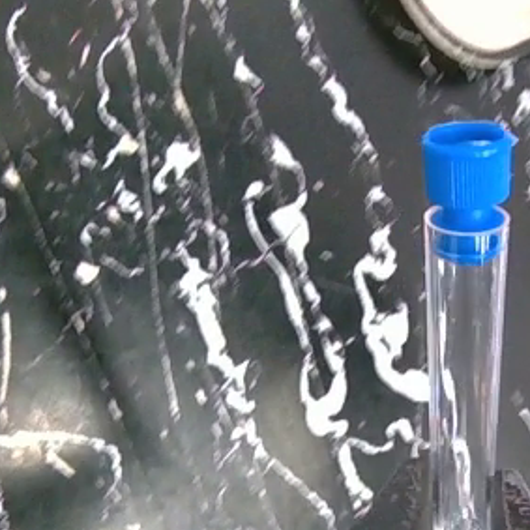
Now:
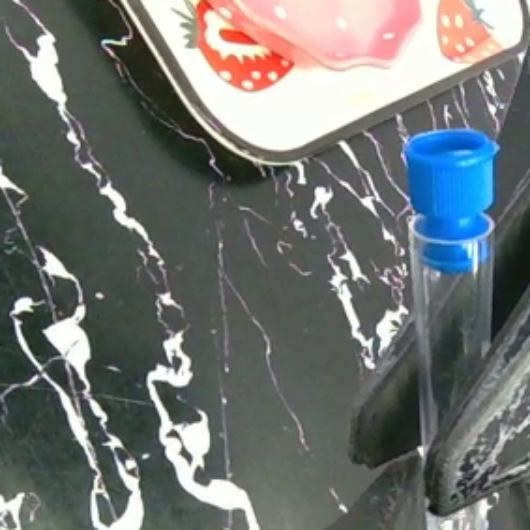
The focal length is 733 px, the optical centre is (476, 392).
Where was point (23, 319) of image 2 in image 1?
[255, 201]
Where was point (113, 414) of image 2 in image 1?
[325, 297]
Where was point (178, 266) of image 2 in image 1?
[390, 161]
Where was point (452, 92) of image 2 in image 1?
out of view
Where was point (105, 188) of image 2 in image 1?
[330, 81]
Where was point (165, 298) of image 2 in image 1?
[377, 191]
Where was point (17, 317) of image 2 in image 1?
[250, 200]
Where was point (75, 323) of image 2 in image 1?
[298, 208]
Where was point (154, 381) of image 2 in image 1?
[361, 270]
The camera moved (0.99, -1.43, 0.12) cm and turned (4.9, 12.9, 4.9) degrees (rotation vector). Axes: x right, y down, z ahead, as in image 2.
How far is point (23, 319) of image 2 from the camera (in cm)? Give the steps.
In image 1: (255, 201)
Lens distortion: too large to triangulate
Depth by eye ≈ 26.3 cm
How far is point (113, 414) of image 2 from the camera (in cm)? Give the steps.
In image 1: (325, 297)
Lens distortion: small
With the camera's turn undone = (325, 297) rotated by (-4.9, -12.9, -4.9) degrees = (138, 377)
Disparity in y = 377 - 414 = -37 px
Pixels from centre = 377 - 392 = -15 px
Depth = (focal length · move down - pixels from centre · move ahead) / disparity = (733 · (-1.43) - (-15) · 0.12) / (-37) = (-1048.19 - (-1.8)) / (-37) = -1046.39 / (-37) = 28.3 cm
